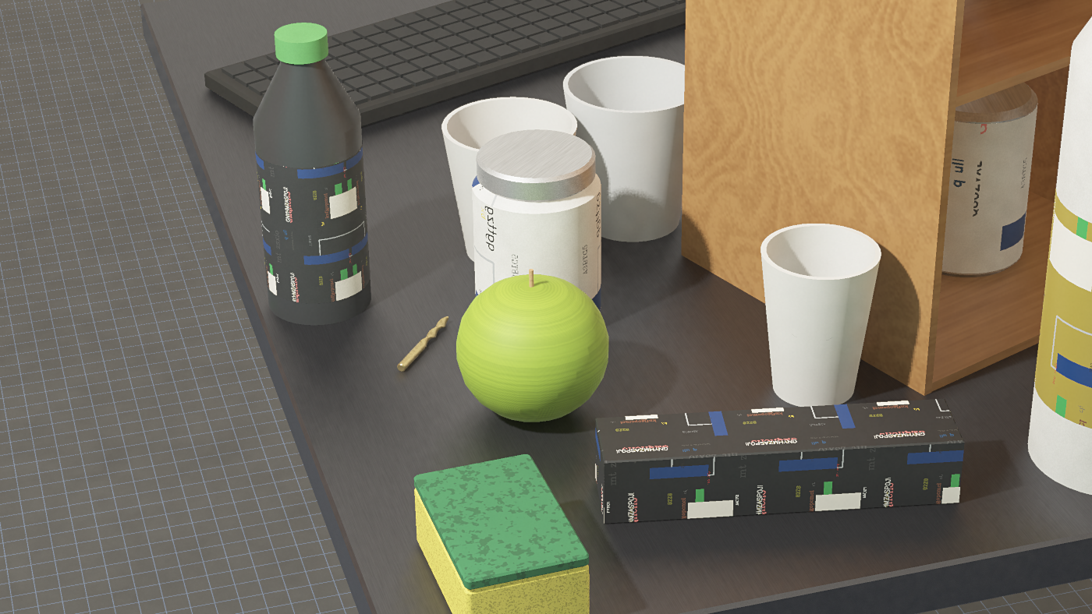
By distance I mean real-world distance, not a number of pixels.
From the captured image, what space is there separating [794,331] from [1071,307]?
15.8 cm

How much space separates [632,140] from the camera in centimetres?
137.8

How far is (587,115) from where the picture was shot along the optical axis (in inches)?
54.34

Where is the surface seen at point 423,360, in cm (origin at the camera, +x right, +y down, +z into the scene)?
(-7.1, 3.1, 130.1)

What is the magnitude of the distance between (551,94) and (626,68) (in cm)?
18.9

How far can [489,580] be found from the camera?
1.05 m

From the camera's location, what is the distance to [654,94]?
1445 millimetres

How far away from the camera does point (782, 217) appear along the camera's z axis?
4.310 feet

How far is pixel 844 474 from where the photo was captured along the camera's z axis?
115.2 cm

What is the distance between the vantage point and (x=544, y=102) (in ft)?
4.61

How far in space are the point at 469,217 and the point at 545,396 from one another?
21.2 cm

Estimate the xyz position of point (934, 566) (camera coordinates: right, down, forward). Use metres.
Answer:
(0.195, 0.130, 1.122)

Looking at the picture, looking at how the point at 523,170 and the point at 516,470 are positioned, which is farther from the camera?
the point at 523,170

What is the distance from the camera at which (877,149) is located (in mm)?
1228

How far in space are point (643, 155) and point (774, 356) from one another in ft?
0.64

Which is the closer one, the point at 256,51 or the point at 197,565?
the point at 256,51
